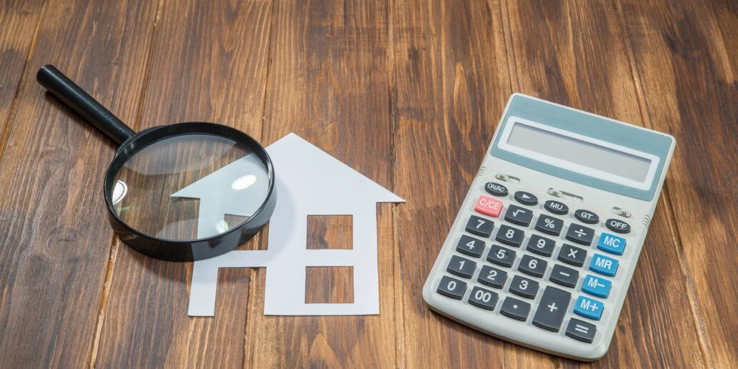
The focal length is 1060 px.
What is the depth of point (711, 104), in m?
0.65
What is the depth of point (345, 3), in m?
0.70
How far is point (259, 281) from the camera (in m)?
0.57
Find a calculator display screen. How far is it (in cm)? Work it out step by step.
Location: (579, 151)
Opposite edges: (510, 132), (648, 170)
Size in pixels = sqrt((648 - 510)**2 + (170 - 132)**2) = 143 px
Physical size ~ 8.2 cm
Depth = focal length * physical size / size in pixels = 1060 * 8.2 / 143 = 60.8 cm
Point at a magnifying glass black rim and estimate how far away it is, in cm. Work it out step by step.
Location: (192, 244)
Opposite edges: (103, 191), (274, 203)
Size in pixels = sqrt((274 - 103)**2 + (203 - 191)**2) = 171 px
Physical size ~ 9.3 cm
Depth = focal length * physical size / size in pixels = 1060 * 9.3 / 171 = 57.6 cm
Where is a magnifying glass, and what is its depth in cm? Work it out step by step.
Location: (178, 180)
Opposite edges: (36, 78), (259, 229)
Size in pixels = sqrt((259 - 36)**2 + (229 - 78)**2) = 269 px
Physical size ~ 14.9 cm
Depth = focal length * physical size / size in pixels = 1060 * 14.9 / 269 = 58.7 cm
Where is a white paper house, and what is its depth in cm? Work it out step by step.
Location: (289, 235)
Opposite edges: (212, 315), (360, 176)
Size in pixels = sqrt((360 - 212)**2 + (315 - 176)**2) = 203 px
Physical size ~ 11.4 cm
Depth = focal length * physical size / size in pixels = 1060 * 11.4 / 203 = 59.5 cm
